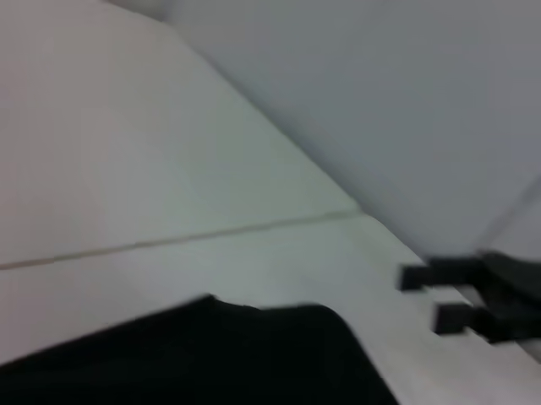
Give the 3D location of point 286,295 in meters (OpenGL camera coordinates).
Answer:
(0.021, -0.087, -0.494)

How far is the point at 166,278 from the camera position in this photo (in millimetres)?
413

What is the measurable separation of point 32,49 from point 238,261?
35.1 centimetres

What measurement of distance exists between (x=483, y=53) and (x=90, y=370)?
2.214 feet

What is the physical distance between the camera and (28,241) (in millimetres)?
360

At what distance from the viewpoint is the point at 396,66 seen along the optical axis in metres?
0.801

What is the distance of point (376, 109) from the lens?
82.1cm

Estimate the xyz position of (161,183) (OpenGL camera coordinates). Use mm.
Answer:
(-105, 22, -524)

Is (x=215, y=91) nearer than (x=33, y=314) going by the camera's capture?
No

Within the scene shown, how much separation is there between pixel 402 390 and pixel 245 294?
170 mm

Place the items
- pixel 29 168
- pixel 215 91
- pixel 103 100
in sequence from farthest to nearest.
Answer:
pixel 215 91, pixel 103 100, pixel 29 168

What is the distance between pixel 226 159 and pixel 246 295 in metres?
0.255

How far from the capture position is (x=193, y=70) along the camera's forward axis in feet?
2.882

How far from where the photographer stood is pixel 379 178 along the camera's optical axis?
82.7 centimetres

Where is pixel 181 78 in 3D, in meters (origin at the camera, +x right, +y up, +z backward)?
(-0.130, 0.198, -0.807)

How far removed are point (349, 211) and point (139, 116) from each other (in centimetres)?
33.7

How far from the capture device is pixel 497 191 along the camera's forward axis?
740 millimetres

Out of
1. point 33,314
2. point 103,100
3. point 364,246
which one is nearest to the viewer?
point 33,314

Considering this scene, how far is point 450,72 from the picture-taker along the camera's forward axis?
76.0 cm

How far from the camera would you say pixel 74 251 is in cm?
37.7

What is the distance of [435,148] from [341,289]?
0.328m

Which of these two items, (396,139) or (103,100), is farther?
(396,139)

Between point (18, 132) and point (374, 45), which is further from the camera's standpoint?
point (374, 45)
